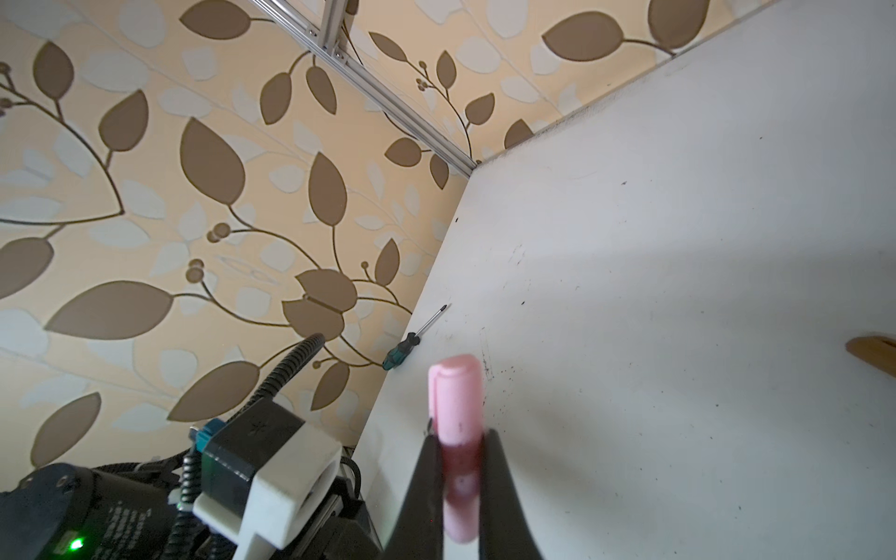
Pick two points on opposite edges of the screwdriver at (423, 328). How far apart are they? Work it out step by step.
True size ≈ 19.0 cm
Edge pixels: (383, 369), (447, 305)
Size in the image = √((447 - 383)² + (369 - 305)²) = 91 px
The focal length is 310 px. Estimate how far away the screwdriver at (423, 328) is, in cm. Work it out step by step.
Distance from the camera = focal length · true size / size in the image = 310 · 19.0 / 91 = 64.7 cm
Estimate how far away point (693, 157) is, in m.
0.32
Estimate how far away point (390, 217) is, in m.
0.79
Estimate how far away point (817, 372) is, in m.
0.19
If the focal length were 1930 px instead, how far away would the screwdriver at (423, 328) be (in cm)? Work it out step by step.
Distance from the camera = focal length · true size / size in the image = 1930 · 19.0 / 91 = 403.0 cm
